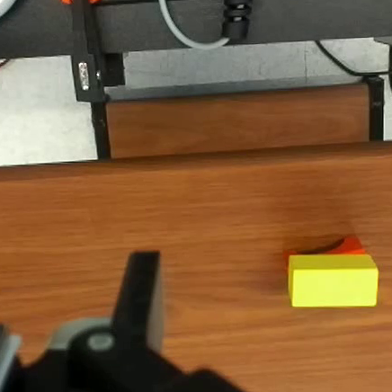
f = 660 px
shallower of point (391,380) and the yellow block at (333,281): The yellow block at (333,281)
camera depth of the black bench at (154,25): 51 centimeters
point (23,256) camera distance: 53 centimeters
